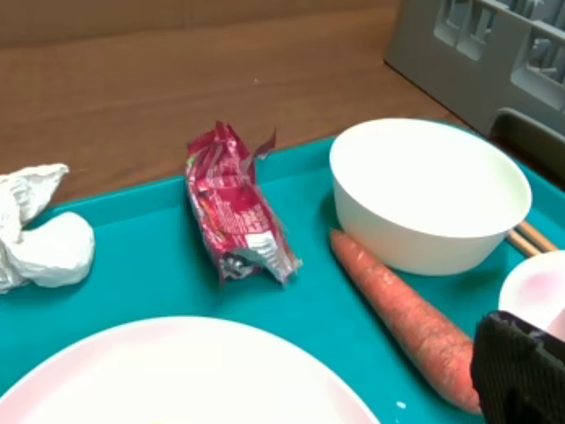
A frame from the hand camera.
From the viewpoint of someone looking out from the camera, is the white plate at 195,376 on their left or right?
Left
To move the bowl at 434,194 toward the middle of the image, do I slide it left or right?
Left
